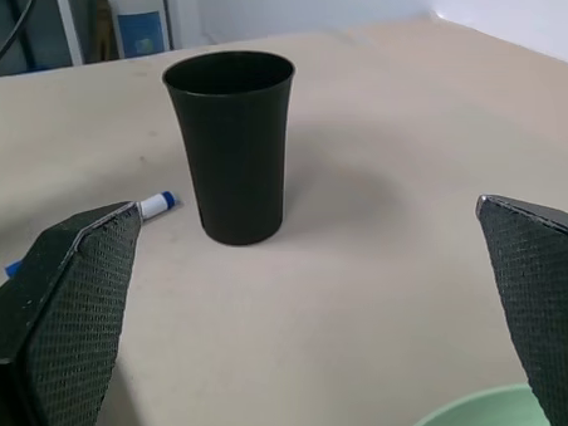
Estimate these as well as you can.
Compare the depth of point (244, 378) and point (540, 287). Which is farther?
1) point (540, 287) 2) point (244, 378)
2
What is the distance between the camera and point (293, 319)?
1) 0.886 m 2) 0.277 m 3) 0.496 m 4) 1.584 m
2
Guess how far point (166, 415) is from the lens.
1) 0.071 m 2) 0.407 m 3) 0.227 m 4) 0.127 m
3
